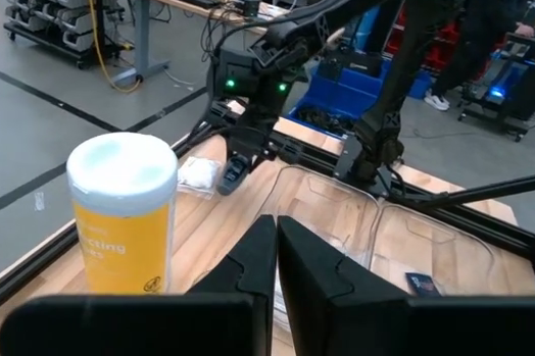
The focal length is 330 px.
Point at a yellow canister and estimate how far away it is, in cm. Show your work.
Position in the image: (123, 163)
Edge pixels: (75, 213), (173, 213)
Size in the image = 173 - 75 = 98 px
Real size: about 9.3 cm
Depth = focal length * real size / size in the image = 330 * 9.3 / 98 = 31.3 cm
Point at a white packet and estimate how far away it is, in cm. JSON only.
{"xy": [199, 168], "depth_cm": 67.0}
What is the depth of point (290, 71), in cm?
49.7
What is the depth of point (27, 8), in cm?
268.5
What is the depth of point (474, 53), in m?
3.35
